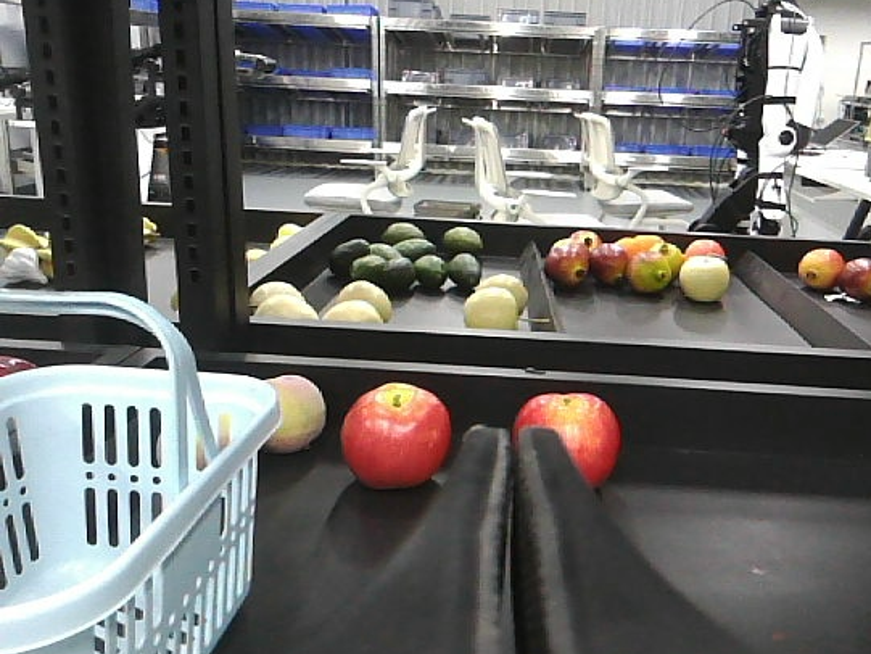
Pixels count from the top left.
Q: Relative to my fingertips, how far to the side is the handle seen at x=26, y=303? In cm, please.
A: left 23.7 cm
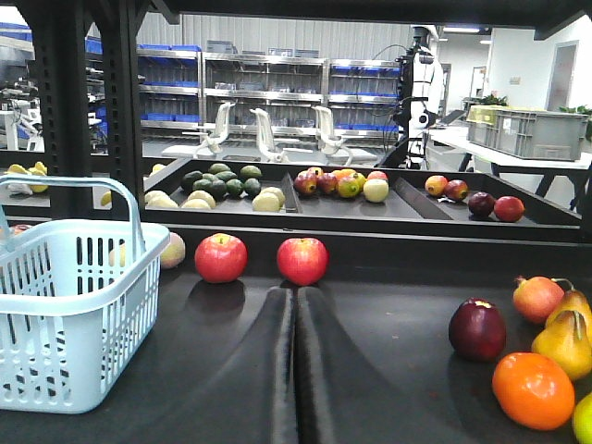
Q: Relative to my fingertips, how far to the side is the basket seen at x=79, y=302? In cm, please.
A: left 20.6 cm
